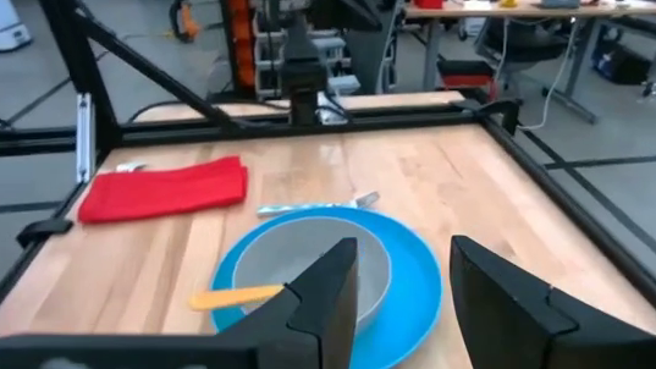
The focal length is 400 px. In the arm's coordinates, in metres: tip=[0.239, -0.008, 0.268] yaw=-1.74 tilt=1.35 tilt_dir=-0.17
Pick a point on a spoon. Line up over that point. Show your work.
Spoon: at (236, 293)
Going straight down, the gripper lands: below the image
Gap right in the image ≈ -0.126 m
Gap up in the image ≈ 0.166 m
Image right, in the arm's axes = (cos(yaw), sin(yaw)) = (cos(-1.74), sin(-1.74)) = (-0.168, -0.986)
Image up, in the arm's axes = (-sin(yaw), cos(yaw)) = (0.986, -0.168)
Move = gap right × image right + gap up × image up = -0.126 × (-0.168, -0.986) + 0.166 × (0.986, -0.168) = (0.185, 0.096) m
Target = tip + move = (0.239, -0.008) + (0.185, 0.096) = (0.424, 0.088) m
Length of the move = √(0.185² + 0.096²) = 0.208 m
Lined up to begin with (within 0.02 m)? 0.208 ≥ 0.02, so no
